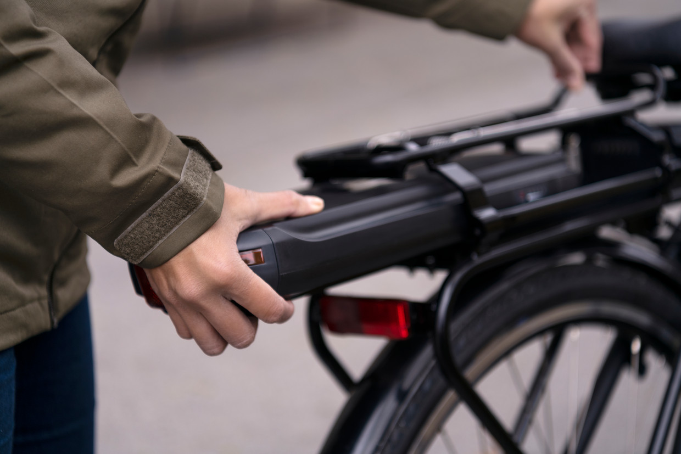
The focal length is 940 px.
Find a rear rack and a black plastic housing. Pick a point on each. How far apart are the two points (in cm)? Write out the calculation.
Rear rack: pixel (463, 136), depth ≈ 92.2 cm
Black plastic housing: pixel (393, 221), depth ≈ 84.0 cm
Offset in the image plane ≈ 11.1 cm
Depth offset = 92.2 − 84.0 = 8.2 cm
Distance = √(offset in the image plane² + depth offset²) = √(11.1² + 8.2²) = 13.8 cm
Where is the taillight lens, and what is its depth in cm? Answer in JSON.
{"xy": [366, 315], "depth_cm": 91.2}
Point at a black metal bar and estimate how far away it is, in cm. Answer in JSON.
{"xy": [525, 125], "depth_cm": 91.8}
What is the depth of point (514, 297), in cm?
95.0
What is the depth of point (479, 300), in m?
0.941
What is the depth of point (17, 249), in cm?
77.9
